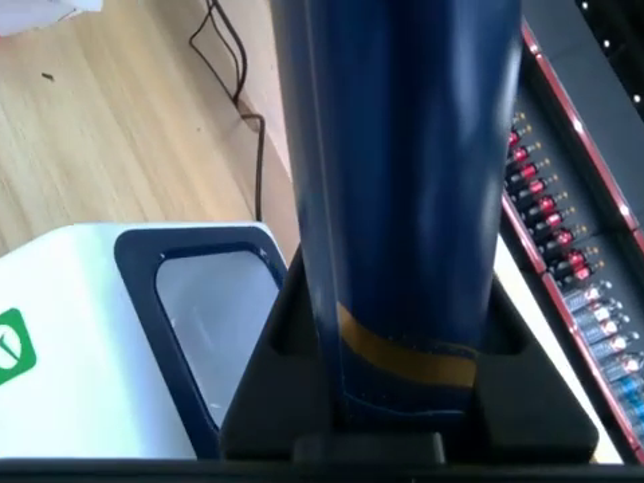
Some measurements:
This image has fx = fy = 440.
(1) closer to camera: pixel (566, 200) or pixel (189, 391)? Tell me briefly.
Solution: Pixel (189, 391) is the nearer one.
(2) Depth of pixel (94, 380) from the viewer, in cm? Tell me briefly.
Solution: It's about 11.3 cm away.
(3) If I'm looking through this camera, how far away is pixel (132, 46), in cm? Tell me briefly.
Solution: It's 34.0 cm away.
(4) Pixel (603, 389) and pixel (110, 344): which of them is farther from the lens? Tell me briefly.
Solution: Pixel (603, 389) lies farther out.
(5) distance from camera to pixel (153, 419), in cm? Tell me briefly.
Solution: About 11.4 cm from the camera.
